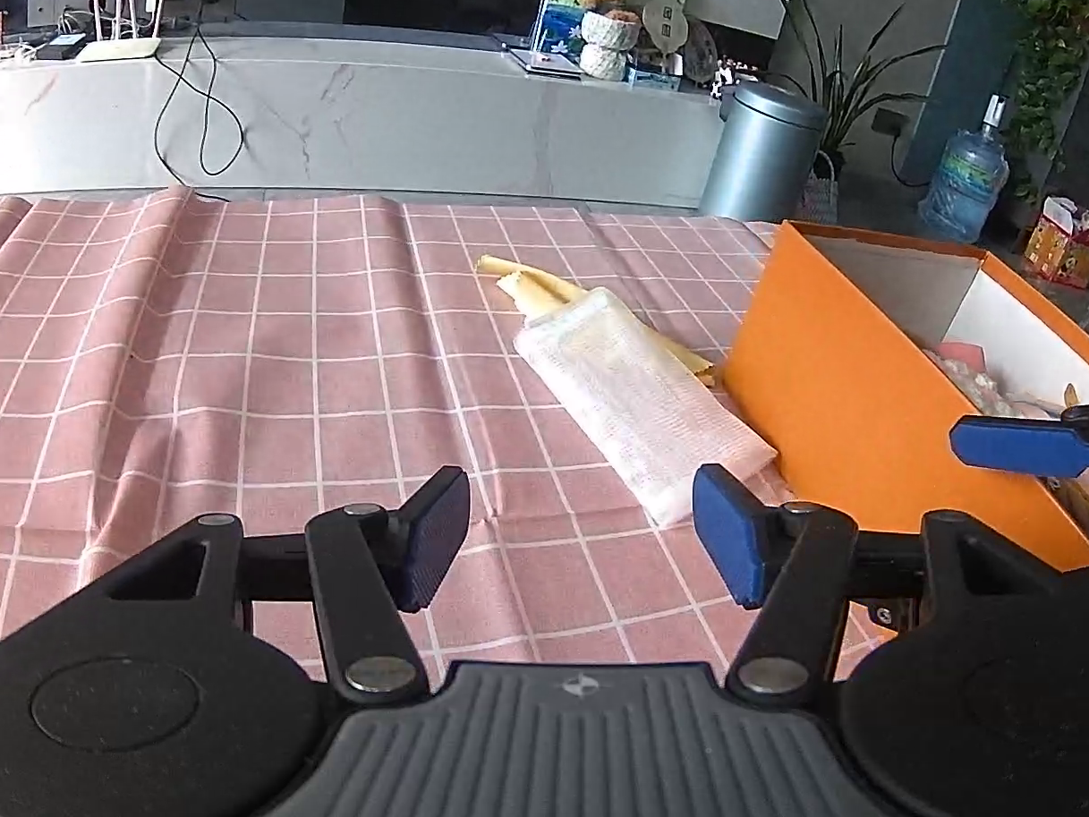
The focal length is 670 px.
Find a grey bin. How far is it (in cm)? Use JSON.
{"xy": [761, 154], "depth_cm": 157.1}
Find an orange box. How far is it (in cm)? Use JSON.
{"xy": [837, 404], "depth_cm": 33.1}
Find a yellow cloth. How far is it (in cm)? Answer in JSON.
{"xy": [532, 288], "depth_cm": 45.3}
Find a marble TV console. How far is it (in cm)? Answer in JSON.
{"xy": [362, 100], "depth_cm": 139.4}
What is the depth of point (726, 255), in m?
0.609
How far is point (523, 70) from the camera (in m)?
1.548
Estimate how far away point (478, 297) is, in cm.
46.1
